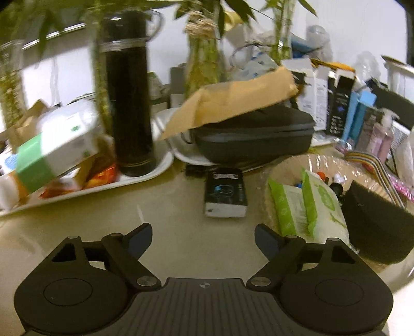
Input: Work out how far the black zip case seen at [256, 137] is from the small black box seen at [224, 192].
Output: About 8.7 centimeters
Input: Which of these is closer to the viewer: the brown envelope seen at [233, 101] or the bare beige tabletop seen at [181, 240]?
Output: The bare beige tabletop
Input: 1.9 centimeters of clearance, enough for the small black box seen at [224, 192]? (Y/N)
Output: N
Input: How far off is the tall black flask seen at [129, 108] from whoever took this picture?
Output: About 21.9 centimeters
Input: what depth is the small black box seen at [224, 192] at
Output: About 21.4 centimeters
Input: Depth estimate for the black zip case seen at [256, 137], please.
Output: About 24.2 centimeters
